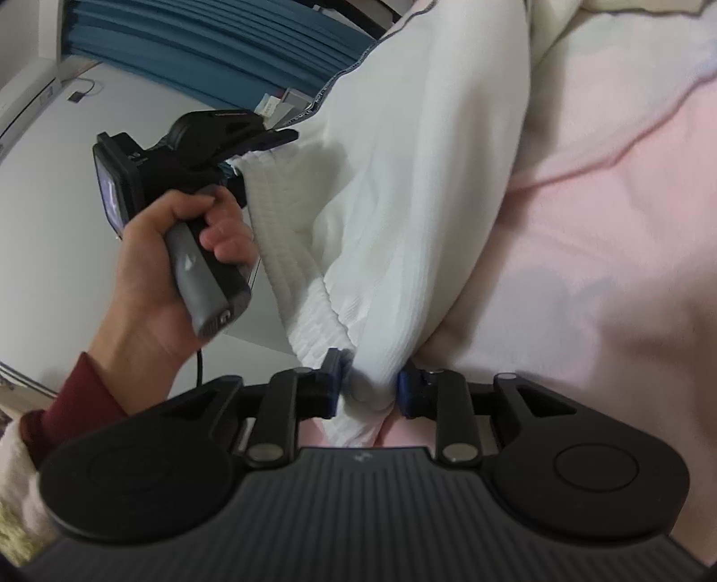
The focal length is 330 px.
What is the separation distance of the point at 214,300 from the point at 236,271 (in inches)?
1.08

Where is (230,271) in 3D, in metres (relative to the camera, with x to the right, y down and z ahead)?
(-0.093, -0.007, 0.216)

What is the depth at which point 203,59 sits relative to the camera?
1.648 meters

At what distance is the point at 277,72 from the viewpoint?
1.703 metres

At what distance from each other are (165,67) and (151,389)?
2.459 meters

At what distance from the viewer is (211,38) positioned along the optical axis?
1.476 m

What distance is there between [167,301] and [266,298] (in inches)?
40.23

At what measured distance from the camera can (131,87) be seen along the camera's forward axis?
5.634ft

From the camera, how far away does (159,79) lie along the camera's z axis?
169.9cm

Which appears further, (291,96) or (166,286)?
(291,96)

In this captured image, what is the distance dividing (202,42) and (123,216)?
7.034 ft

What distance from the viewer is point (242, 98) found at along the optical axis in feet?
6.222

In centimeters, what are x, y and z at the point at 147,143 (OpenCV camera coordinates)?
(-151.3, -96.5, 179.7)

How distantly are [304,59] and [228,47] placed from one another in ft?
1.733

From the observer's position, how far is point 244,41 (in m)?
1.525

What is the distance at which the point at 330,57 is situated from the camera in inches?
61.55

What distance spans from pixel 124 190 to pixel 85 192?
2002 millimetres

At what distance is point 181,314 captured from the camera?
210 millimetres

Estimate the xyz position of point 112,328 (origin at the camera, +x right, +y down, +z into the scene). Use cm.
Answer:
(-18.2, 3.4, 18.7)
